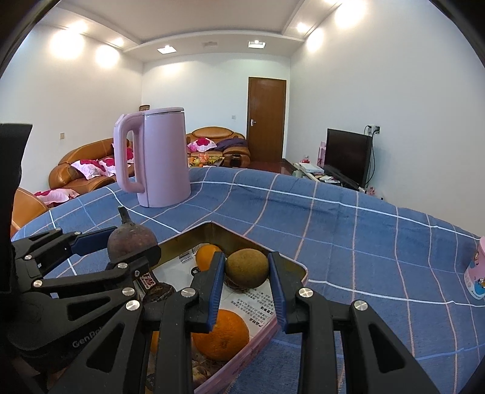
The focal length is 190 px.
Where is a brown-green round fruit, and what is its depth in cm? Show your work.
Location: (246, 267)
Endpoints: (247, 248), (247, 288)
Size in the image = 288 - 248 = 40 px
True size: about 2.4 cm
Distance = focal length * true size / size in the image = 190 * 2.4 / 40 = 11.4 cm
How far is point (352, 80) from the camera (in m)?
1.388
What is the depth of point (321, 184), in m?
0.353
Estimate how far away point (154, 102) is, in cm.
353.0
